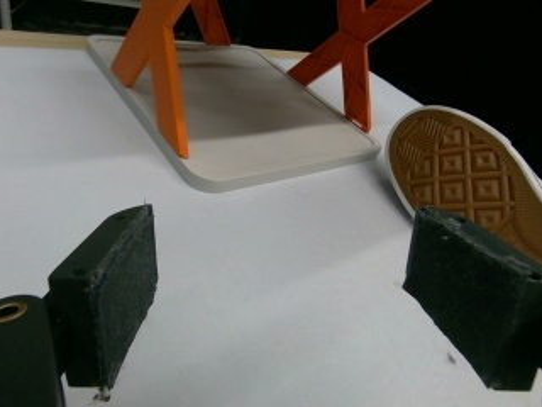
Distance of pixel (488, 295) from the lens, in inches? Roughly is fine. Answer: 3
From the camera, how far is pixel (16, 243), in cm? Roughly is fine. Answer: 18
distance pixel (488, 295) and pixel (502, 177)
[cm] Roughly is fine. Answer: 24
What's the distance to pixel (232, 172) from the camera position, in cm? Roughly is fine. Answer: 28
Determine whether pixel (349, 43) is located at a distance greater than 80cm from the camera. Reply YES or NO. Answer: NO.
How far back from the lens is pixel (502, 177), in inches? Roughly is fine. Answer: 11
